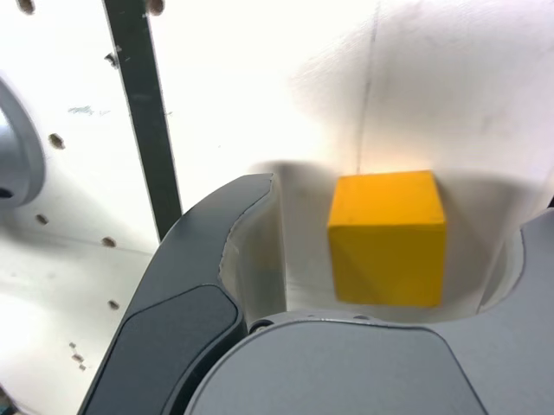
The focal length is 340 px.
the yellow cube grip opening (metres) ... 0.039
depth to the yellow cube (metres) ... 0.123
